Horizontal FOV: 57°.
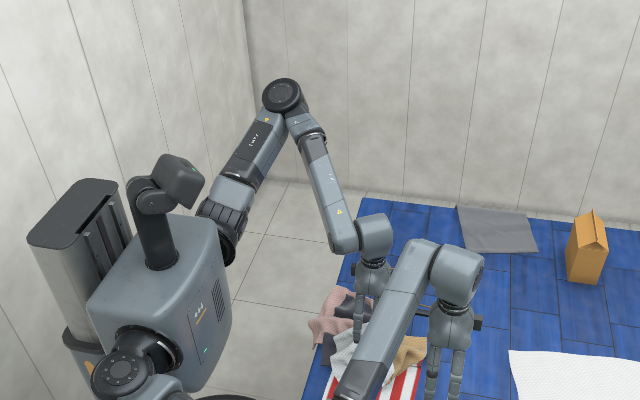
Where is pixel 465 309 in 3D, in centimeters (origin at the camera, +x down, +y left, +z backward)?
(19.7, -26.1, -106.0)

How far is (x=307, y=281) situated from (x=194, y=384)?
1530 mm

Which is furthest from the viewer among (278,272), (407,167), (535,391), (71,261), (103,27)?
(407,167)

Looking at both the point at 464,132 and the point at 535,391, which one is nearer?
the point at 535,391

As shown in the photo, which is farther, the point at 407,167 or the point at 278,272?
the point at 407,167

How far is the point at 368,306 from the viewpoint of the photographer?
1657mm

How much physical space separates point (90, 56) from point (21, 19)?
28.4 cm

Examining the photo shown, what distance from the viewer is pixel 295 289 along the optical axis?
273.0 centimetres

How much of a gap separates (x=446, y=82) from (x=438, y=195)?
673 mm

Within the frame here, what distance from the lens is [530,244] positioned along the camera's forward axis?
1841 mm

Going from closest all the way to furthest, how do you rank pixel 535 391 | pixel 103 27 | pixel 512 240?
pixel 535 391
pixel 103 27
pixel 512 240

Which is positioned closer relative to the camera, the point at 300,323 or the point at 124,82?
the point at 124,82

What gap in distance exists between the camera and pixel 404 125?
2953 millimetres

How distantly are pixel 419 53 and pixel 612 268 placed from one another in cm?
134.9

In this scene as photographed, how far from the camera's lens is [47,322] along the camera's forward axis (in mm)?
1649

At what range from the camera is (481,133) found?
9.435ft

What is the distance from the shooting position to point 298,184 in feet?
10.981

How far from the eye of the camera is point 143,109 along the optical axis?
200.9 centimetres

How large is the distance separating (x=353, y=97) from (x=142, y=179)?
1.967 m

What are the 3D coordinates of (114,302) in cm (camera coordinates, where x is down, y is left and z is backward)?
(19.1, 38.3, -110.1)

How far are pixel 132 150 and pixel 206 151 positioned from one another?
607 millimetres

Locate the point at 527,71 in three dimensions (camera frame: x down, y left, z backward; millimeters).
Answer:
(-572, -923, -2626)

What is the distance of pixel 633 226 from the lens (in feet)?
9.744
